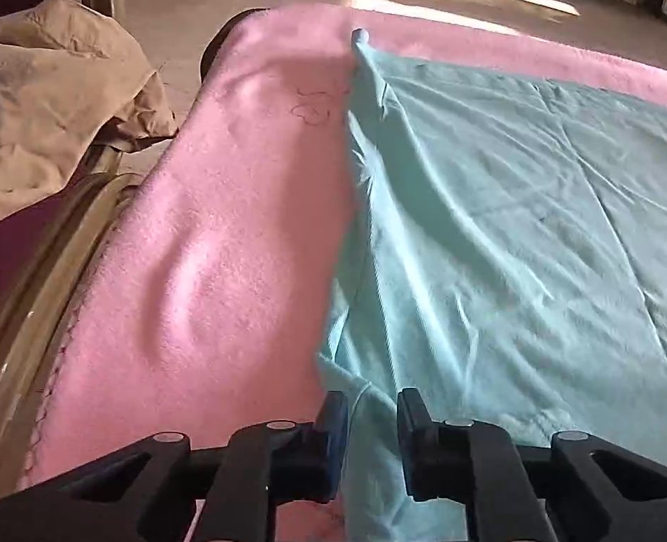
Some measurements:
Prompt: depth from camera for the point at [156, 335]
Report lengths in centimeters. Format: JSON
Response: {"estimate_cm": 21.3}

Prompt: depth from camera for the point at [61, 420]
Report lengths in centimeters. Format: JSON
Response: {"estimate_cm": 18.3}

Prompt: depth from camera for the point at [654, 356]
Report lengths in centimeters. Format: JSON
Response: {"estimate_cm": 21.1}

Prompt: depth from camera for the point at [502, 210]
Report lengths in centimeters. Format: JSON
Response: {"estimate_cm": 27.2}

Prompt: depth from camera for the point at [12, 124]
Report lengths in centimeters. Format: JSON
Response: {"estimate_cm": 19.7}

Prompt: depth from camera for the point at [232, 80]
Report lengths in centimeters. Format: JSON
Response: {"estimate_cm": 35.3}

